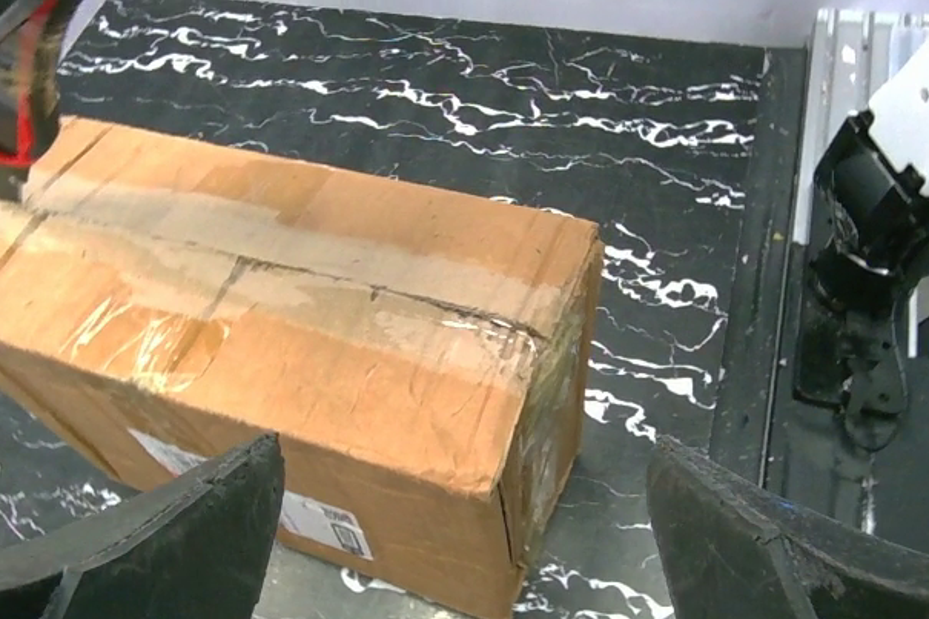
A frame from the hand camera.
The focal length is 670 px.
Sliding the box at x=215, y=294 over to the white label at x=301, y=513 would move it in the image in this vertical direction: down.
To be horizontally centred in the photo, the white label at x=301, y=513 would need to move right.
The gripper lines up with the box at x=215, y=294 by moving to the left.
